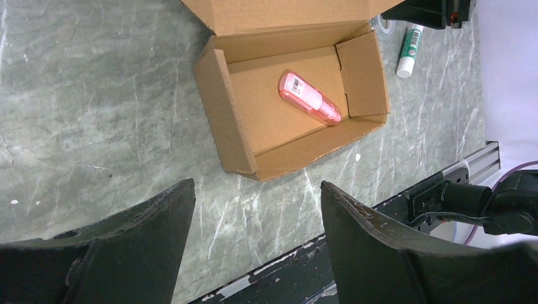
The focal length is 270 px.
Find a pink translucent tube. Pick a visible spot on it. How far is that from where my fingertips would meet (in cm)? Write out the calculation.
Where the fingertips would meet: at (257, 185), depth ~ 14.9 cm
Pink translucent tube: at (297, 91), depth ~ 26.6 cm
Forward = object depth - fingertip depth = 26.6 - 14.9 = 11.7 cm
Right of the fingertips ~ 3.5 cm
Down from the fingertips ~ -7.8 cm
Straight-line distance = sqrt(forward**2 + right**2 + down**2) = sqrt(11.7**2 + 3.5**2 + (-7.8)**2) = 14.5 cm
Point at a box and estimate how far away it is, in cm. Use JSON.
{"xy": [311, 37], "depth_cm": 26.2}
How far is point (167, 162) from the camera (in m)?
0.216
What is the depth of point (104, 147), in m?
0.192
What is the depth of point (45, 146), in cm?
17.4
